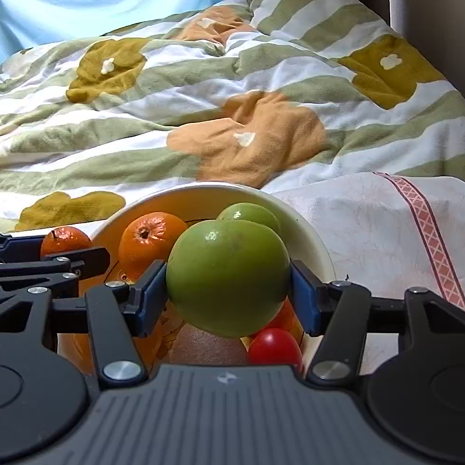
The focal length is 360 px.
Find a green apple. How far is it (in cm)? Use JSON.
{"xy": [227, 277], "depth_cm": 11.6}
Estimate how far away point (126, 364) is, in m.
0.060
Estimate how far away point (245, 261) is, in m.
0.118
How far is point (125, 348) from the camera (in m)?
0.066
